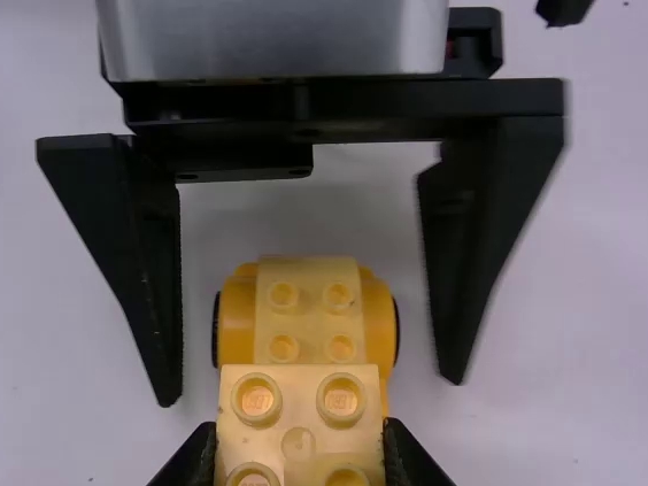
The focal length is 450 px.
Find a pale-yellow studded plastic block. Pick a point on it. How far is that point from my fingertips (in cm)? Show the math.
Where the fingertips would meet: at (302, 446), depth ≈ 9.5 cm
Pale-yellow studded plastic block: at (299, 481), depth ≈ 8.1 cm
Ahead = object depth - fingertip depth = 8.1 - 9.5 = -1.4 cm
Right of the fingertips ≈ -0.1 cm
Down from the fingertips ≈ 0.1 cm
Total distance = √(ahead² + right² + down²) = √((-1.4)² + (-0.1)² + 0.1²) = 1.4 cm
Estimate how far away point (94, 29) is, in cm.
24.5
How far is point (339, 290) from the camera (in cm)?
13.6
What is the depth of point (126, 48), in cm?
7.6
